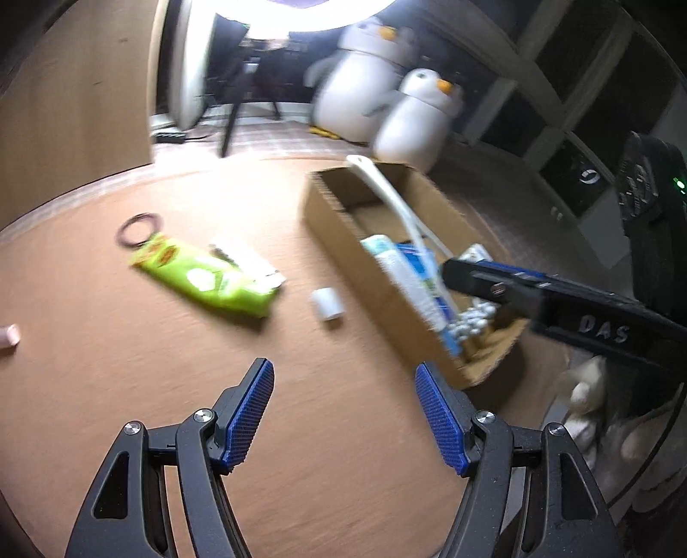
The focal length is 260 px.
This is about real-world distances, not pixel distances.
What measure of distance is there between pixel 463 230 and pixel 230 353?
30.6 cm

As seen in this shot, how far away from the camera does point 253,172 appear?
0.324 meters

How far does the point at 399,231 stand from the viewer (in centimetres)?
33.9

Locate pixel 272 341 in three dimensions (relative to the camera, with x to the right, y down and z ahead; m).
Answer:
(-0.062, 0.042, 0.218)

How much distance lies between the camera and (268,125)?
42.0 cm

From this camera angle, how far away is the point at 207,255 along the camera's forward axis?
0.743 feet

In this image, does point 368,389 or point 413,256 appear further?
point 413,256

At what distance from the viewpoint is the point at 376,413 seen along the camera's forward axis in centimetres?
21.2

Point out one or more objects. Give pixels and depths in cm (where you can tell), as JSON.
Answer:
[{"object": "box", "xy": [343, 232], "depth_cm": 24.4}, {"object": "green tube", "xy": [206, 279], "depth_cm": 21.2}, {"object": "white cap", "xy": [327, 304], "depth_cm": 24.2}, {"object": "hair tie", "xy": [140, 229]}]

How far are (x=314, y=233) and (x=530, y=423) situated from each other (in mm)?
369

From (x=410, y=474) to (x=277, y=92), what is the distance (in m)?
0.662

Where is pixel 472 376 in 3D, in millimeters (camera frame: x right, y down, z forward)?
(110, 72, 201)

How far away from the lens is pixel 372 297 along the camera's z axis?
249 millimetres

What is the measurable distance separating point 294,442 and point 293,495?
0.045 m

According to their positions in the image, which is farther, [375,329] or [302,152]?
[302,152]

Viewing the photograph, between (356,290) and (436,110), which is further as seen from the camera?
(436,110)

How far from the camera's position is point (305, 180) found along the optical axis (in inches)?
13.59

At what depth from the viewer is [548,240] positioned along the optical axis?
62.1cm
